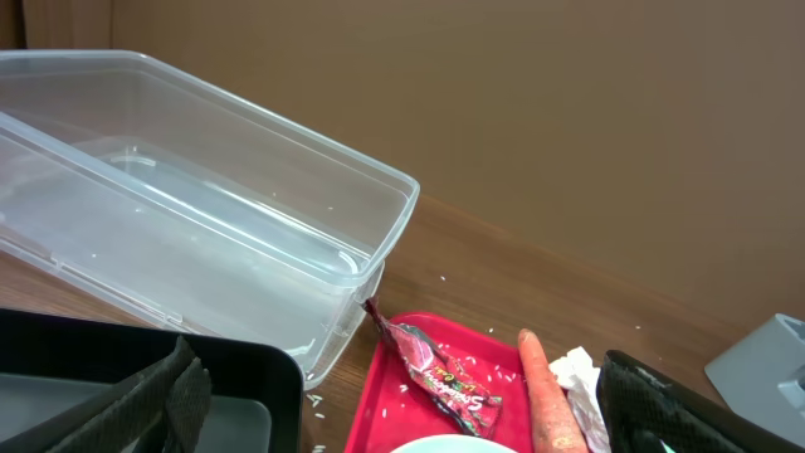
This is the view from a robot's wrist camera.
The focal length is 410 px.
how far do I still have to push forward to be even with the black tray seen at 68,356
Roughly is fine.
around 0.09 meters
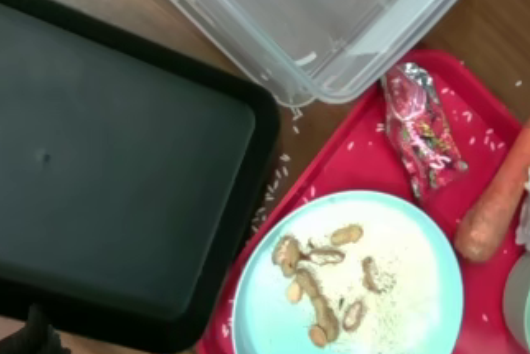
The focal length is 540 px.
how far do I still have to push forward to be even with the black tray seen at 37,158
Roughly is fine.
around 0.24 meters
